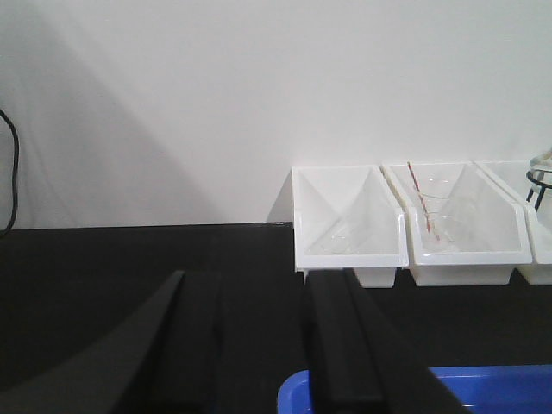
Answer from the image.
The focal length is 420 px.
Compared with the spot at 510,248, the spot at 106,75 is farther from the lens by 11.2 centimetres.
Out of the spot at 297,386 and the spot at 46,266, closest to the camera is the spot at 297,386.
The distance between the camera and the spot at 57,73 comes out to 72.1 centimetres.
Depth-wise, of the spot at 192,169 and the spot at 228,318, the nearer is the spot at 228,318.
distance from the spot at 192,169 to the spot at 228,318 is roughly 30.7 centimetres
